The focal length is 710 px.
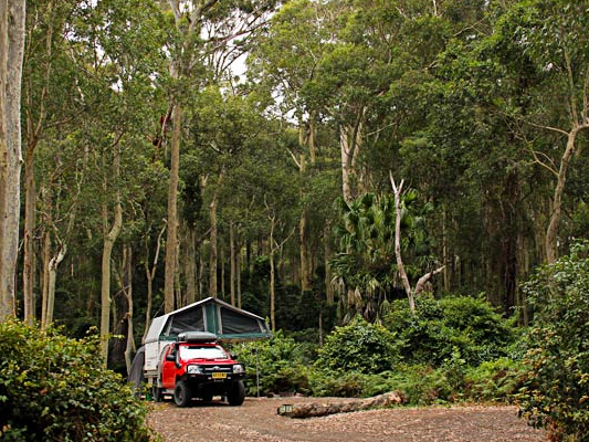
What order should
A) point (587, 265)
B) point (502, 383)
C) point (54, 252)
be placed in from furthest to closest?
point (54, 252)
point (502, 383)
point (587, 265)

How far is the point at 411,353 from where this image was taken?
71.5ft

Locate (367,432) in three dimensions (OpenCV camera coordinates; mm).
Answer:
(1127, 3274, 11049)

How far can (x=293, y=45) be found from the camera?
1391 inches

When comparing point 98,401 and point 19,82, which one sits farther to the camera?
point 19,82

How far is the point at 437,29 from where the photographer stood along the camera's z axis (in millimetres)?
31317

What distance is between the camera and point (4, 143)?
8.40 m

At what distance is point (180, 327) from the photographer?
21183 mm

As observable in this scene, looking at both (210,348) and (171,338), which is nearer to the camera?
(210,348)

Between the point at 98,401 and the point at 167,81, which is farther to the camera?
the point at 167,81

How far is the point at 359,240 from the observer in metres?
29.5

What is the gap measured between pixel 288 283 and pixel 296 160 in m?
10.4

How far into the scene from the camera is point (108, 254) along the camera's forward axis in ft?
84.0

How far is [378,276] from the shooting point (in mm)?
29210

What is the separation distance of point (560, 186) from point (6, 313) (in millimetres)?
19796

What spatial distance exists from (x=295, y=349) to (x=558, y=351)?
16896 mm

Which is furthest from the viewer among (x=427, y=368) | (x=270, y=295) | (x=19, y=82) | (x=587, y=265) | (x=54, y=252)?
(x=270, y=295)

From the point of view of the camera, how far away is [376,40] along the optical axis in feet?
108

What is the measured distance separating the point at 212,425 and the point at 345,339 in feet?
33.6

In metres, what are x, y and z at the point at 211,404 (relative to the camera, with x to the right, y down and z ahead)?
(-1.98, 4.39, 16.94)

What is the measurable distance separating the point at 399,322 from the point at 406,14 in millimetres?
16081

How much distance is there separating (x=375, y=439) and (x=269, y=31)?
27695 millimetres

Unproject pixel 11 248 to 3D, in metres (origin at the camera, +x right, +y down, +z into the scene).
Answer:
(-4.80, 0.46, 11.97)
